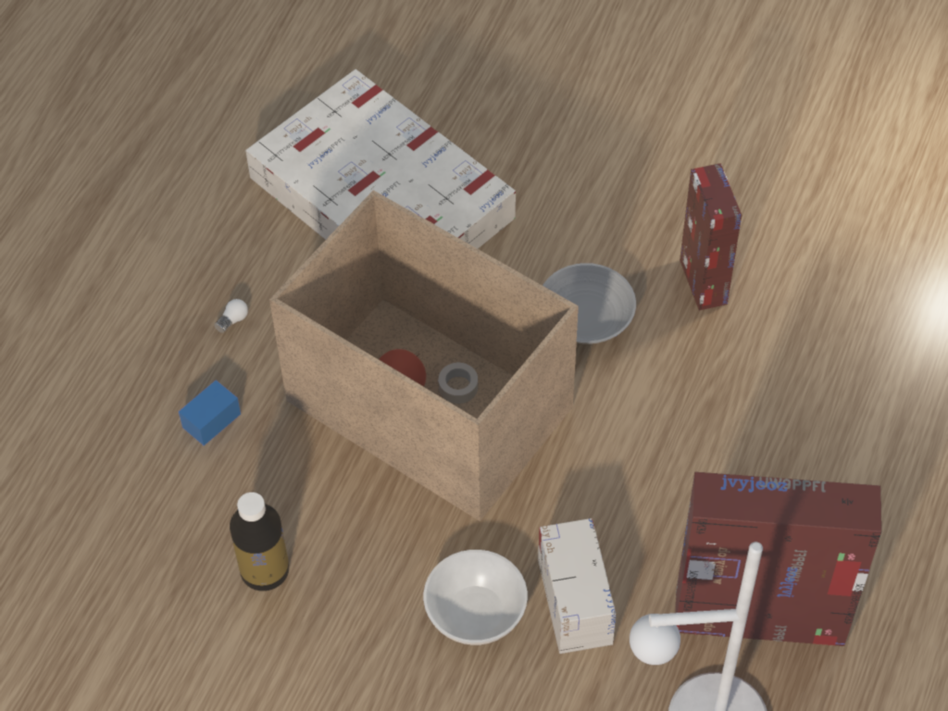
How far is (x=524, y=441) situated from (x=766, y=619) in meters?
0.360

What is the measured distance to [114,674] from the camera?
229.3cm

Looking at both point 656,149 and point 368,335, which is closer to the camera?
point 368,335

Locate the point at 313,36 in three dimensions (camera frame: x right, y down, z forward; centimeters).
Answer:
(-23.1, -45.8, 284.6)

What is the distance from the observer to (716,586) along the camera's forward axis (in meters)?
2.208

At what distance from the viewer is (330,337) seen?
7.513 ft

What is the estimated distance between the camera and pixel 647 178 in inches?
106.04

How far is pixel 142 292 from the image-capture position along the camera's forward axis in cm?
259.7

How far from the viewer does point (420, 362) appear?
246.6 cm

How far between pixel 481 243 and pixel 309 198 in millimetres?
235

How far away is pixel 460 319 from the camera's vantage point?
249.3 cm

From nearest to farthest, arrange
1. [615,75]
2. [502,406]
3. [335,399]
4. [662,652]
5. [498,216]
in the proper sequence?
[662,652] → [502,406] → [335,399] → [498,216] → [615,75]

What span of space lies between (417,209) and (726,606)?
0.689 m

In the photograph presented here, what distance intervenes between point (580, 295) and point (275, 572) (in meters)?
0.561

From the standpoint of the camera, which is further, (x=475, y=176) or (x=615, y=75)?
(x=615, y=75)

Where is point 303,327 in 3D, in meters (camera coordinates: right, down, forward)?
(-0.199, -0.033, 2.315)

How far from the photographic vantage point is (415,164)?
2.634 metres
